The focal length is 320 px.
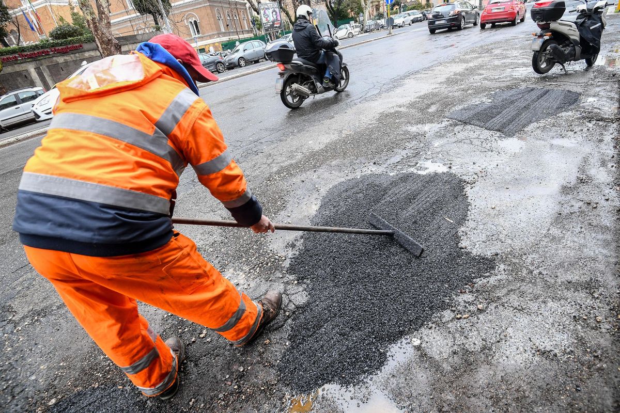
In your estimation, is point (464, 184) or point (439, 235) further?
point (464, 184)

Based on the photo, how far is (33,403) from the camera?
199 cm

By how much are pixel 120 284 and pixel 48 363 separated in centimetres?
144

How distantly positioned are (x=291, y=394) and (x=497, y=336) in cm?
125

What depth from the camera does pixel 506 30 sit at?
50.9 ft

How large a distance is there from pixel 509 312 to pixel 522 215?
3.94 feet

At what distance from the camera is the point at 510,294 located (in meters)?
2.13

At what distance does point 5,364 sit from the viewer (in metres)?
2.30

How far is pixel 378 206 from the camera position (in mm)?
3270

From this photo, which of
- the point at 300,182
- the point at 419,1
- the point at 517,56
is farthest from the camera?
the point at 419,1

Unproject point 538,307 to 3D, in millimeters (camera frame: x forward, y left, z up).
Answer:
(2014, -1441, -640)

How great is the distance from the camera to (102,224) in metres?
1.27

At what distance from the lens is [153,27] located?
109ft

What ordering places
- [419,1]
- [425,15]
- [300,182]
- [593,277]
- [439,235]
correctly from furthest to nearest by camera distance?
[419,1] > [425,15] > [300,182] > [439,235] > [593,277]

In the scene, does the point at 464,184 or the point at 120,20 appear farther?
the point at 120,20

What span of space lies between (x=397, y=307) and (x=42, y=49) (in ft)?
101

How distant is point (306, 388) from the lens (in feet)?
5.93

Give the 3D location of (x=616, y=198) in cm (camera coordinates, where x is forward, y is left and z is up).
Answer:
(285, -273, 7)

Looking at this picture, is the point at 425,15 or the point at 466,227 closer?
the point at 466,227

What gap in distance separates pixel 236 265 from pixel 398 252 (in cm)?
142

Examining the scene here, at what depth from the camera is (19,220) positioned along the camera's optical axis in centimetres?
133

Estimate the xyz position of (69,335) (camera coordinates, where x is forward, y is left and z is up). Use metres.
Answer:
(2.45, 1.84, -0.99)

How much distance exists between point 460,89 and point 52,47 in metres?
29.2
